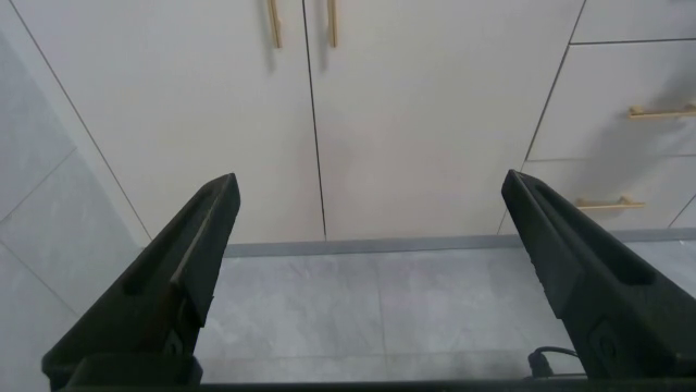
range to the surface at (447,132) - 24.9 in
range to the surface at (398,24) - 19.7 in
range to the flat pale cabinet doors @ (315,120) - 23.4 in
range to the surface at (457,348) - 29.8 in
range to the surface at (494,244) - 36.2 in
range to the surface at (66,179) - 22.0 in
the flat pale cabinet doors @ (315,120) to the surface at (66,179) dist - 16.3 in
